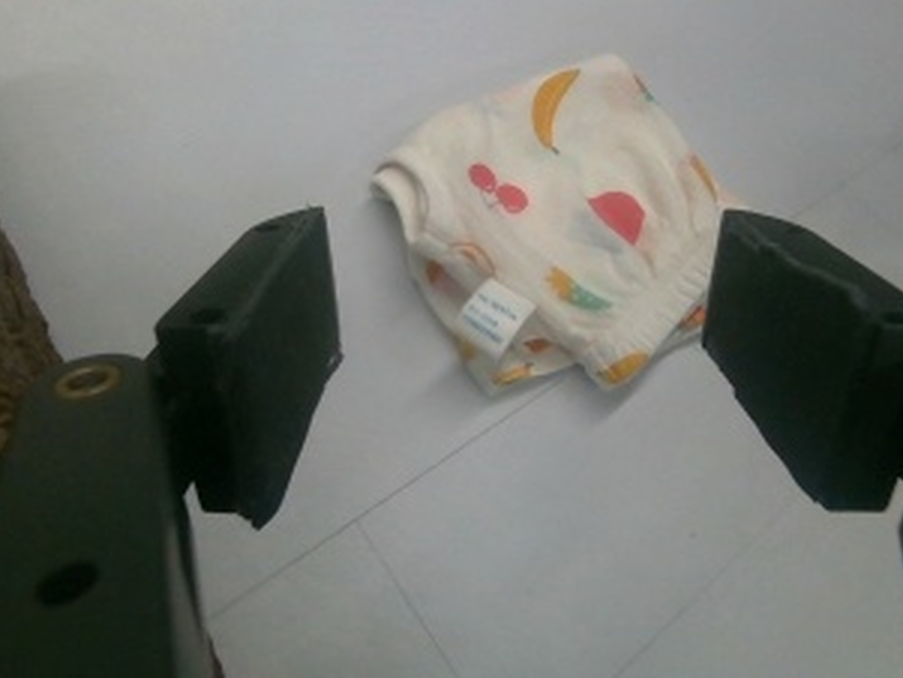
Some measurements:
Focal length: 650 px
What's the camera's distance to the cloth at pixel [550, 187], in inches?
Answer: Roughly 11.7 inches
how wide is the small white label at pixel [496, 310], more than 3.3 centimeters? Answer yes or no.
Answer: No
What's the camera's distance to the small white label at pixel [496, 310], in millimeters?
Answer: Roughly 232 millimeters
